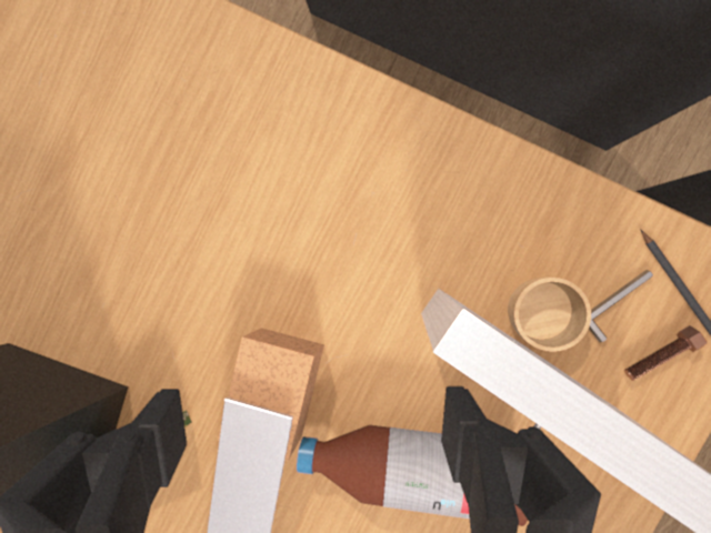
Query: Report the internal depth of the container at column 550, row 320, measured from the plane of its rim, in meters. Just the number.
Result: 0.03
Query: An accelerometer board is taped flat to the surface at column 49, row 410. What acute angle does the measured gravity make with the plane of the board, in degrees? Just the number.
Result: 0
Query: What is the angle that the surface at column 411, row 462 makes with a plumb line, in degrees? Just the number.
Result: 57
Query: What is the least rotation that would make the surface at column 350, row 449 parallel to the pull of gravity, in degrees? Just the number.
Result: 38
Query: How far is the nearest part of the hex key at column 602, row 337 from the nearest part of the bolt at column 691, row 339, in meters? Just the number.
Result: 0.03
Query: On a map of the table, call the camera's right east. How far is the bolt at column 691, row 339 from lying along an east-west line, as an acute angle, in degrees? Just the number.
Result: 33
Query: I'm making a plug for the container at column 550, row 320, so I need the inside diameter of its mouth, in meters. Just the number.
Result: 0.05
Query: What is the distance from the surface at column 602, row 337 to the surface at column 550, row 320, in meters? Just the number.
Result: 0.05
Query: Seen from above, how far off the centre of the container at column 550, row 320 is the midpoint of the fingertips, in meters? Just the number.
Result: 0.16
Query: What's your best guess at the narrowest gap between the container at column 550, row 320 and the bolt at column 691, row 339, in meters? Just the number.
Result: 0.06
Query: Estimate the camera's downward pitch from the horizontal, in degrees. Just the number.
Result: 84
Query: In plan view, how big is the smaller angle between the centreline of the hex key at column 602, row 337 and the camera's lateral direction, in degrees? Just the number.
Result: 38
